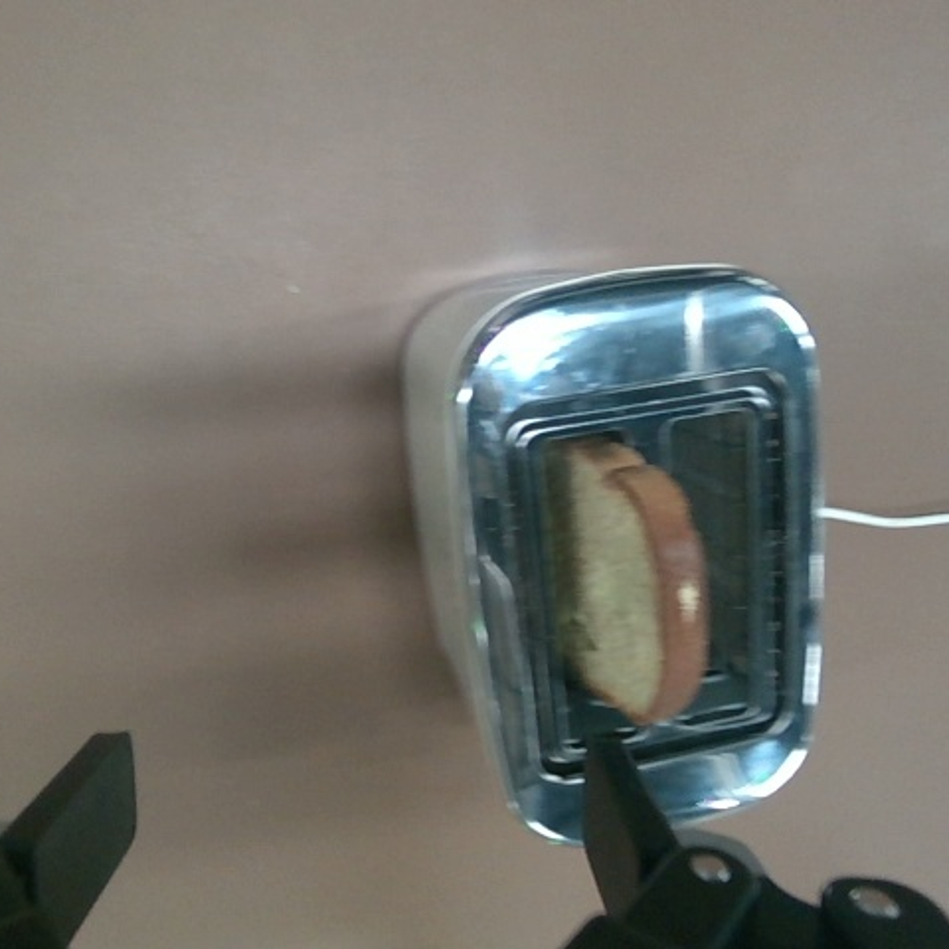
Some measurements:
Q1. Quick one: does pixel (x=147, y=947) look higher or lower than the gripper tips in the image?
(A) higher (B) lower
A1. B

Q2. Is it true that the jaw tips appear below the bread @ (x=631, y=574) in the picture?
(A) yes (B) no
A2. A

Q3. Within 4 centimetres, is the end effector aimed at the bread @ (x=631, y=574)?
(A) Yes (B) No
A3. B

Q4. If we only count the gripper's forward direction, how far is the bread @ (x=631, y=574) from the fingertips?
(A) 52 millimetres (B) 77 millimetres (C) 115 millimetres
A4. C

